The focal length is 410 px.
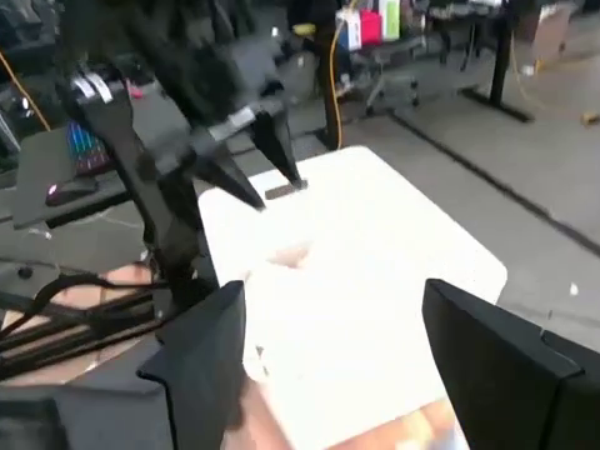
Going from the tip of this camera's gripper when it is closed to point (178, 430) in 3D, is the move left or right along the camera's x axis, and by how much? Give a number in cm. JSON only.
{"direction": "left", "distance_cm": 3.0}

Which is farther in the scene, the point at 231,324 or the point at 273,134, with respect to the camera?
the point at 273,134

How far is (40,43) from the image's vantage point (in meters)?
3.122

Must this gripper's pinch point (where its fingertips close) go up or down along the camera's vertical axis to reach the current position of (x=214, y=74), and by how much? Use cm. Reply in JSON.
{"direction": "up", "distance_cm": 14.3}

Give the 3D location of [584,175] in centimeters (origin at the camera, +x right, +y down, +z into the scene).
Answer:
(170.4, -29.6, 239.8)

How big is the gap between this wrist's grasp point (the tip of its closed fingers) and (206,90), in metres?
0.292

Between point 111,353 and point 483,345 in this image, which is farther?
point 111,353

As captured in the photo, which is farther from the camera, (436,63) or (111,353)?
(436,63)

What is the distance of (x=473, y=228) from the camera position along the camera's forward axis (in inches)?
85.92

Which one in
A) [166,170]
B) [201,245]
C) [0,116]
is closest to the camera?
[166,170]

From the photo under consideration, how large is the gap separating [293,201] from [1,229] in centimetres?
295.1

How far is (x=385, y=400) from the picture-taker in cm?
49.0

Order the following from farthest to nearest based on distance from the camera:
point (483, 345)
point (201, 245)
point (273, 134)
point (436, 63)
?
point (436, 63), point (201, 245), point (273, 134), point (483, 345)

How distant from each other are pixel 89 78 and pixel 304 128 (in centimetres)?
277.3

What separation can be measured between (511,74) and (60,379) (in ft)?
14.184

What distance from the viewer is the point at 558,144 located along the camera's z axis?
272.7cm

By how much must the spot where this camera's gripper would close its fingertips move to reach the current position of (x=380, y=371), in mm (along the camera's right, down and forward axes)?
(77, 141, 330)

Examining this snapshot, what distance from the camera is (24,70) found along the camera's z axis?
10.362 ft

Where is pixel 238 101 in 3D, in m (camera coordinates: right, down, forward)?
(-0.053, -0.105, 0.347)

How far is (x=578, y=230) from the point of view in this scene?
6.694ft

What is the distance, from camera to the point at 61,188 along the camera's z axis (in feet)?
3.537

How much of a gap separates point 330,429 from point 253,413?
0.151 metres

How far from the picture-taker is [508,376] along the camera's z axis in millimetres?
70

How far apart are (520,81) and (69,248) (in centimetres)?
392.9

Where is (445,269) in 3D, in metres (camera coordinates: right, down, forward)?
(0.198, 0.060, 0.548)

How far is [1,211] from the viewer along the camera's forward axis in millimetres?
3009

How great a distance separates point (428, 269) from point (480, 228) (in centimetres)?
176.8
